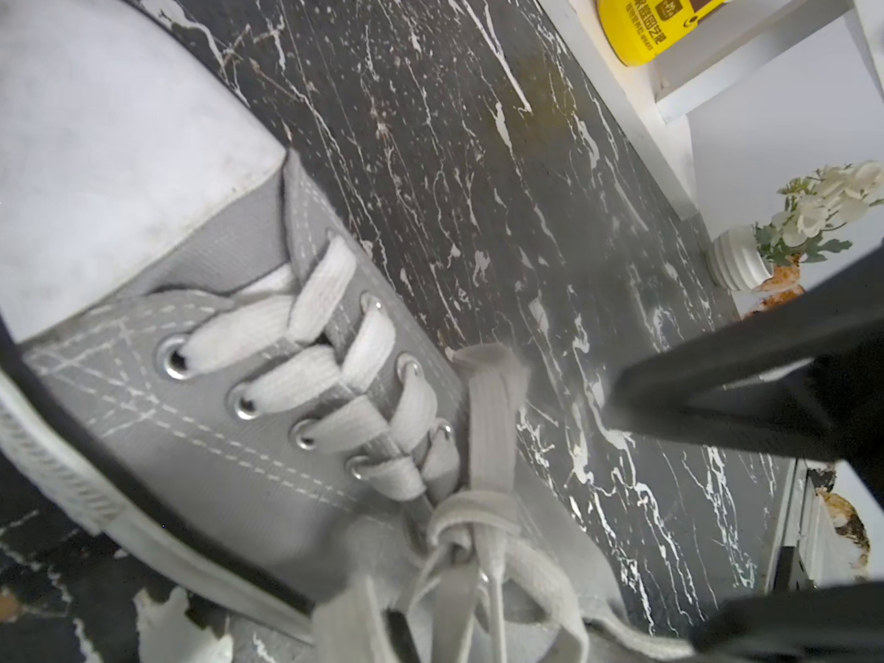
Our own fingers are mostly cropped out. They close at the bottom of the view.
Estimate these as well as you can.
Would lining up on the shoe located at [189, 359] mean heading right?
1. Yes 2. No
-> 2.
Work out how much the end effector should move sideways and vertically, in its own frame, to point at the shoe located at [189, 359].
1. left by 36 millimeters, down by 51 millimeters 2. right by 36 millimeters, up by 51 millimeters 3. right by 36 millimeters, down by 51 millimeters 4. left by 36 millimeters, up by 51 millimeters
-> 4.
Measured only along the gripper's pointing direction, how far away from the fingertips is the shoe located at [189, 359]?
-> 18 millimeters
